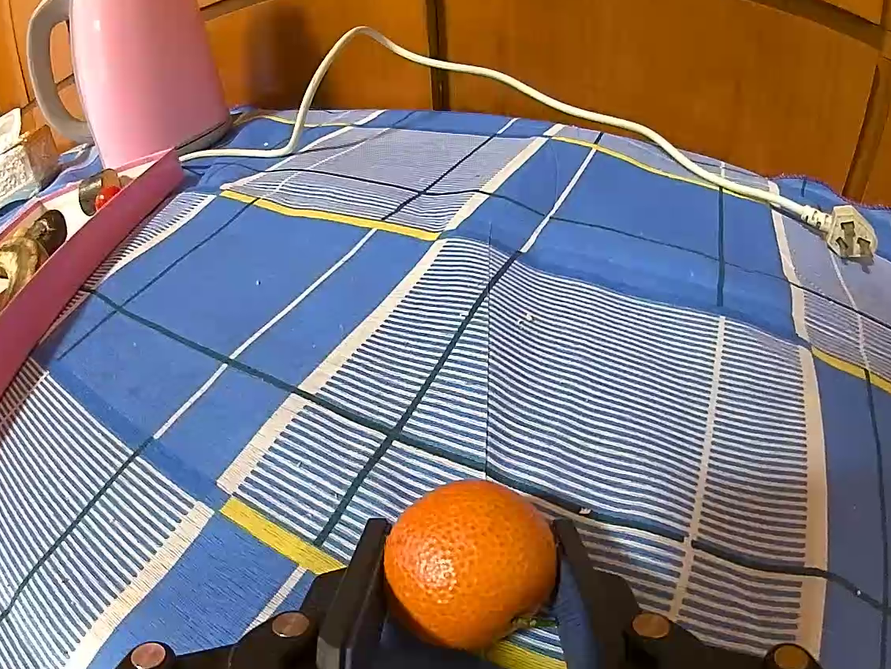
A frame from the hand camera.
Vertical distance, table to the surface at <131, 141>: 1.6 inches
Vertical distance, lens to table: 4.6 inches
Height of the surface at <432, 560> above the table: 1.1 inches
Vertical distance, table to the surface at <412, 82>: 0.9 inches
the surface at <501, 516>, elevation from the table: 1.2 inches
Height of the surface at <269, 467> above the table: 0.0 inches
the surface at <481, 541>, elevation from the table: 1.2 inches
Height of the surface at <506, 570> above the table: 1.1 inches
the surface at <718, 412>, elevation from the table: 0.0 inches
